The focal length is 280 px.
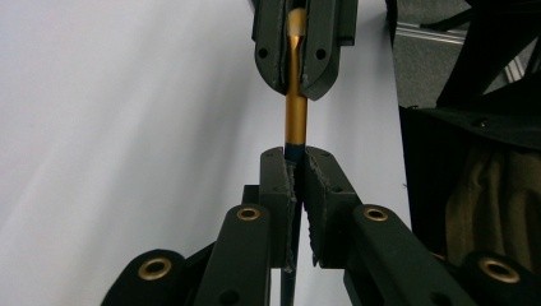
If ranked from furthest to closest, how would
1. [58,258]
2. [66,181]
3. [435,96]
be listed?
[435,96] > [66,181] > [58,258]

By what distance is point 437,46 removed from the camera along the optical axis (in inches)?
44.15

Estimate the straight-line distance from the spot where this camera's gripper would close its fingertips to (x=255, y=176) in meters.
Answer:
0.100

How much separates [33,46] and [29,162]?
130mm

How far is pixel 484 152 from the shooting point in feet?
0.959

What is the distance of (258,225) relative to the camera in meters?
0.064

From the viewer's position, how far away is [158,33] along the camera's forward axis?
277 millimetres

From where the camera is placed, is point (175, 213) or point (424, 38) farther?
point (424, 38)

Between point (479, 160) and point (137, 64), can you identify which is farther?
point (479, 160)

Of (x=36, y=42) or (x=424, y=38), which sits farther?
(x=424, y=38)

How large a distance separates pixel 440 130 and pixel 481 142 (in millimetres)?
42

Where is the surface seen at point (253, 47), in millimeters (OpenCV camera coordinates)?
(-17, -104, 274)

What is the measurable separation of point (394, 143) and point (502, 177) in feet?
0.431

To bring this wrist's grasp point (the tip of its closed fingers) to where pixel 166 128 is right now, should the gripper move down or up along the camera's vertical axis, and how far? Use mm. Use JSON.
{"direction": "up", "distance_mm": 28}

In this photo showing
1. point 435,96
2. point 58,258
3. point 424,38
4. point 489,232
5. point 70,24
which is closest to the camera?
point 58,258

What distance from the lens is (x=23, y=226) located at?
187 mm

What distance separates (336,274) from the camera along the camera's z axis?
181 mm

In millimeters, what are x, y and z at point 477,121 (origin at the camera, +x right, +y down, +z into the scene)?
(228, -35, 302)

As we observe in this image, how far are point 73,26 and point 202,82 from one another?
15.5 cm

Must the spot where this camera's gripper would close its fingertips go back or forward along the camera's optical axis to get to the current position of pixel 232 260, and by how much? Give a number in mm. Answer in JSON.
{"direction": "back", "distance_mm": 60}

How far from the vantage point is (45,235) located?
0.605ft

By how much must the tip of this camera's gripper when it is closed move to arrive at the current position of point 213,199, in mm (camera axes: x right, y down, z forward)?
(-51, 26, 88)

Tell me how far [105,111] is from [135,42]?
8.3 cm

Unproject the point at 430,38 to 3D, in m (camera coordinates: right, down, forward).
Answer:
(0.662, -0.474, 1.139)

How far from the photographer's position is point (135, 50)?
26.5cm

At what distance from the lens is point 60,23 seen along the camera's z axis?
27.9 cm

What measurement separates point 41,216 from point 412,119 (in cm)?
38.7
